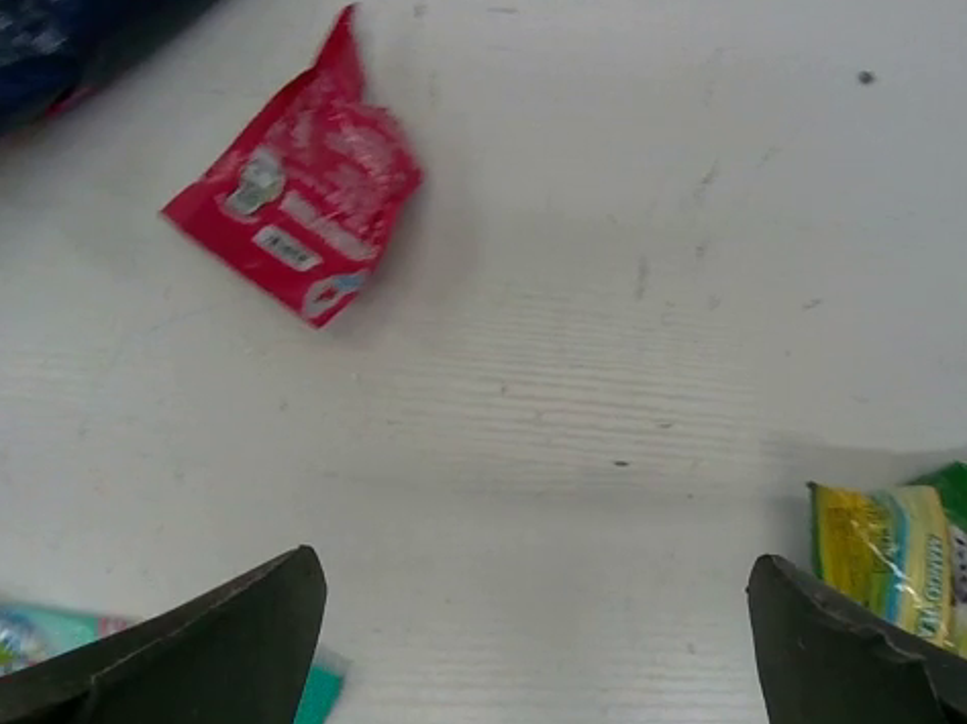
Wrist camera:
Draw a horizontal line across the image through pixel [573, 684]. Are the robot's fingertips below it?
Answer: No.
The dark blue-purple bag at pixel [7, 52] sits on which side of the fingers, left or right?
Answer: Left.
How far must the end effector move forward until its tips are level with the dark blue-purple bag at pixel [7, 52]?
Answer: 18.5 cm.
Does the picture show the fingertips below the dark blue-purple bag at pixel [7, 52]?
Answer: Yes.
